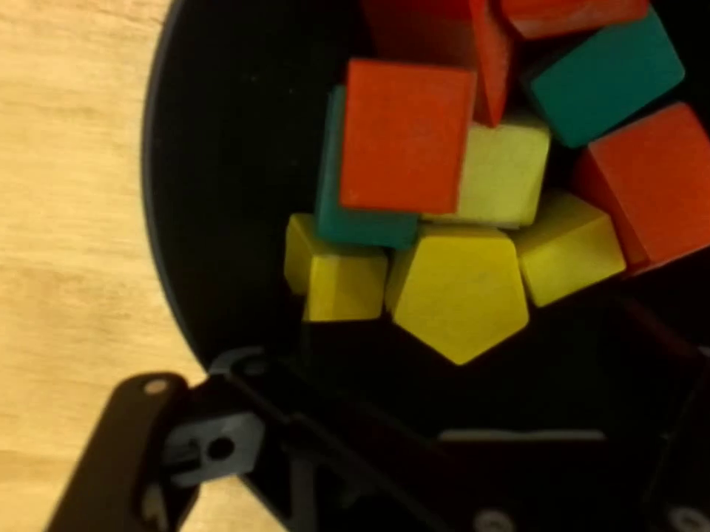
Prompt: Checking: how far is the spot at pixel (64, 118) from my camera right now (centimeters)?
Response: It's 17.0 cm away.

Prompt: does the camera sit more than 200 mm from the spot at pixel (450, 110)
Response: No

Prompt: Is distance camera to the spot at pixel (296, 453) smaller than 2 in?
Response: No

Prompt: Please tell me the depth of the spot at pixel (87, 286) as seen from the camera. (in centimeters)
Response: Depth: 18.8 cm.

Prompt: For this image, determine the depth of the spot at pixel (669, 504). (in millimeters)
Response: It's roughly 71 mm from the lens.

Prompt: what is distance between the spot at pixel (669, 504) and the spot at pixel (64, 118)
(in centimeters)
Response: About 18.2 cm, straight-line.

